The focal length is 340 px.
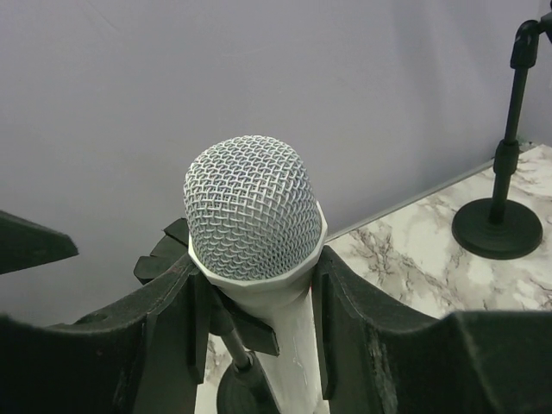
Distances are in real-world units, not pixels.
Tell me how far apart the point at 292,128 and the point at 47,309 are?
478 mm

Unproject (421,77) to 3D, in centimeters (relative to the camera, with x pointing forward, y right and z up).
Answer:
(50.0, 21.3, 19.6)

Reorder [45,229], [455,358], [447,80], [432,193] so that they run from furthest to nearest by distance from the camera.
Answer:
[432,193], [447,80], [45,229], [455,358]

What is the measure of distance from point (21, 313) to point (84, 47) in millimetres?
420

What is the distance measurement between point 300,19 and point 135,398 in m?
0.44

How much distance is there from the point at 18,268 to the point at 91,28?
27.5 cm

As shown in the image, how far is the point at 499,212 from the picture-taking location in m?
0.46

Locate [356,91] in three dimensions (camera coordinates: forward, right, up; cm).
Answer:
(48.1, 11.2, 16.7)

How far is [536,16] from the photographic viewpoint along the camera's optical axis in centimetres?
50.3

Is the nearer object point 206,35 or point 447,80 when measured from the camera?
point 206,35

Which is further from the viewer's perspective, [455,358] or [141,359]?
[141,359]

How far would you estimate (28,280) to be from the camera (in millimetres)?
494

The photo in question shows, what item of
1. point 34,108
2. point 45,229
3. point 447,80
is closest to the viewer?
point 45,229

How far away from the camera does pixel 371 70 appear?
47.0 centimetres

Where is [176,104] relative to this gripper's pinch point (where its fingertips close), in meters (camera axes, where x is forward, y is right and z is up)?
(0.270, -0.121, 0.149)

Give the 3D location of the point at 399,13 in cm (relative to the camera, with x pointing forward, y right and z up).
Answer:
(43.9, 15.9, 25.6)

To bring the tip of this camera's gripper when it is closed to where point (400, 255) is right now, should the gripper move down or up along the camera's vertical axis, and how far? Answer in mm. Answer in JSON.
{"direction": "down", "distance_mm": 50}

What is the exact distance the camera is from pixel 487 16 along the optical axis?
479mm

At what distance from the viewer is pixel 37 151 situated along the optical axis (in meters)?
0.40

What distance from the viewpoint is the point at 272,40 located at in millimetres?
412

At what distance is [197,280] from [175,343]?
2.4cm

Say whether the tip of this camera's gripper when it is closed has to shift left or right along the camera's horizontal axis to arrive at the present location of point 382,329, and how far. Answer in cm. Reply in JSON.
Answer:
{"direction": "right", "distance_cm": 2.3}

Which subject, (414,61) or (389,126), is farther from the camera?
(389,126)

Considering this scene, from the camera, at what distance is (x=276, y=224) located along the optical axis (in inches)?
3.85

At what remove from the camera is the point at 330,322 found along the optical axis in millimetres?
100

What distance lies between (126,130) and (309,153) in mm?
254

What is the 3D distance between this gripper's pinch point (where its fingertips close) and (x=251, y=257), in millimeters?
49
